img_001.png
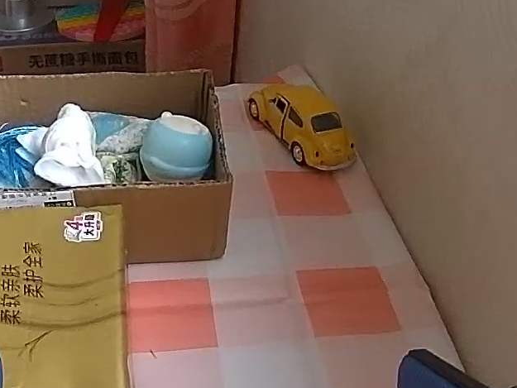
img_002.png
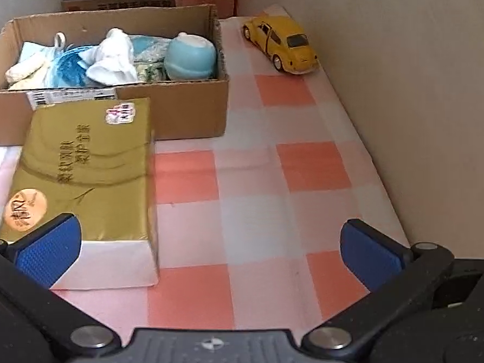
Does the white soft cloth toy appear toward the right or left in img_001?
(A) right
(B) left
(B) left
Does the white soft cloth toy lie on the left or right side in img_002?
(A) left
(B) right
(A) left
